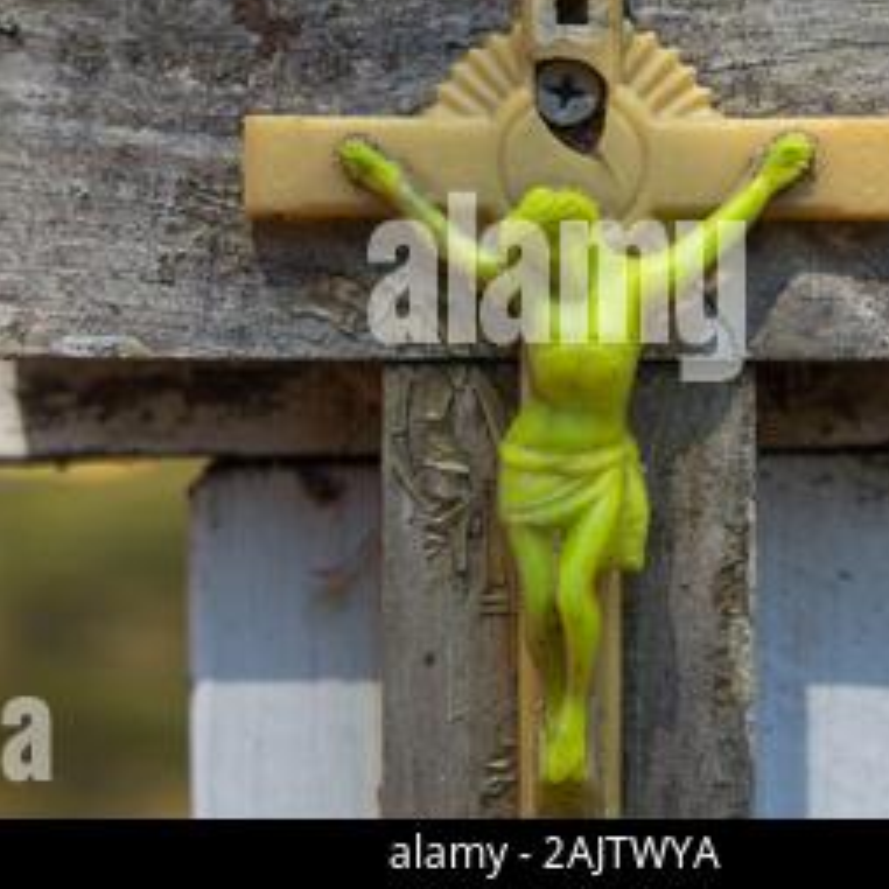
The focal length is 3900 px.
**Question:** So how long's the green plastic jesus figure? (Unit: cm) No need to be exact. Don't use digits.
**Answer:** twelve centimetres

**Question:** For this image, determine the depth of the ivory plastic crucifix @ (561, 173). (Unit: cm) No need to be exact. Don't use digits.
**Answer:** eighty-five centimetres

